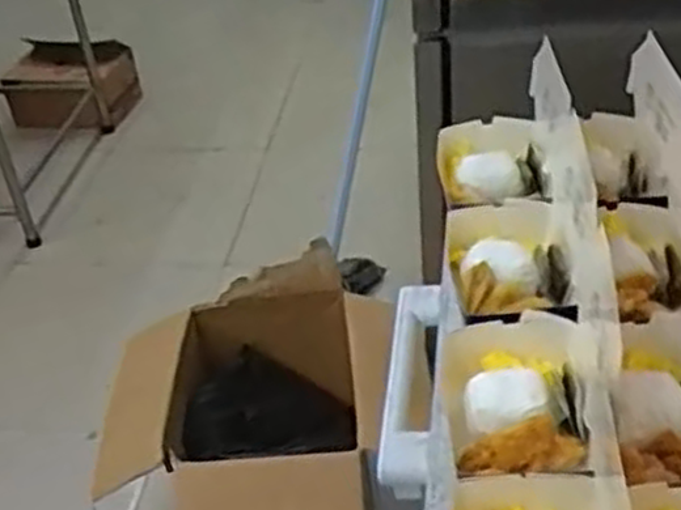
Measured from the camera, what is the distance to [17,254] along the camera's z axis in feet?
8.756

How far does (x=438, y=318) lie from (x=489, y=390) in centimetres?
19.7

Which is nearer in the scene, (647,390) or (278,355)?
(647,390)

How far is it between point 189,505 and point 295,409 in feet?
1.193

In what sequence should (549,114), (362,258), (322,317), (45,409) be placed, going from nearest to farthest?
(549,114), (322,317), (45,409), (362,258)

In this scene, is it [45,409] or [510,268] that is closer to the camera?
[510,268]

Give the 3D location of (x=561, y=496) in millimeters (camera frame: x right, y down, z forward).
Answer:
(177, 193, 764)

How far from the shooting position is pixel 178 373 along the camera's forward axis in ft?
5.767

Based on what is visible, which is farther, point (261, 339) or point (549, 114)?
point (261, 339)

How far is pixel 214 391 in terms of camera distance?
5.701 feet

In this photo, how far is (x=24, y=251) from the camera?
2.663 metres

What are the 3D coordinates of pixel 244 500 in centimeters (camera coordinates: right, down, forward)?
(-14.6, 37.3, 144.8)

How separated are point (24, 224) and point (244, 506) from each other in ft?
4.953

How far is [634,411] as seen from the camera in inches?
32.44

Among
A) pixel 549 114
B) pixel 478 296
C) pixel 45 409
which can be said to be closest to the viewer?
pixel 478 296

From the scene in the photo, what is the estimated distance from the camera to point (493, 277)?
0.991 metres

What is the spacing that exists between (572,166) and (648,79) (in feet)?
0.698

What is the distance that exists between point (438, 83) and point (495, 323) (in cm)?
59.3

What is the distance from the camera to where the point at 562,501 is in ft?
2.504

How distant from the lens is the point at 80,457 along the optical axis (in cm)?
208.4

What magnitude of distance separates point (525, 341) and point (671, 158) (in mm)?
301

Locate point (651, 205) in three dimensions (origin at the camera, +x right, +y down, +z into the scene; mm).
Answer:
(343, -54, 1053)

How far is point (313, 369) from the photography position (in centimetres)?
185.5
